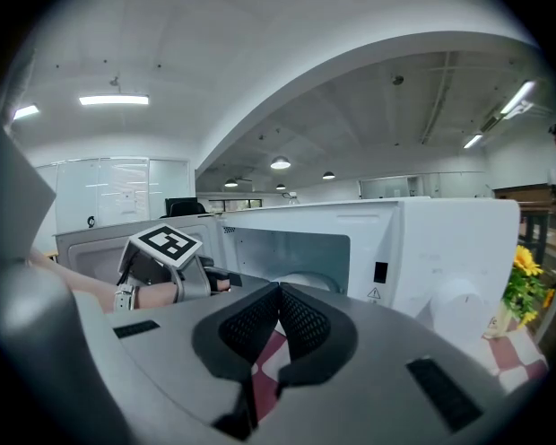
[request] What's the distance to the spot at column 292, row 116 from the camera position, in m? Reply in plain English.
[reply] The spot at column 292, row 116 lies at roughly 2.455 m from the camera.
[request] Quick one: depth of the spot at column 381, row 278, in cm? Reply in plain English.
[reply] From the viewpoint of this photo, the spot at column 381, row 278 is 10.8 cm away.
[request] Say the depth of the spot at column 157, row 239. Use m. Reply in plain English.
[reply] In this image, the depth of the spot at column 157, row 239 is roughly 0.120 m.
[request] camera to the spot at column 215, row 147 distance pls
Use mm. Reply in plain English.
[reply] The depth of the spot at column 215, row 147 is 1977 mm.
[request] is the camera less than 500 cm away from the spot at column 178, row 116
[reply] yes
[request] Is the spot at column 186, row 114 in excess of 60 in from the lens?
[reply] yes
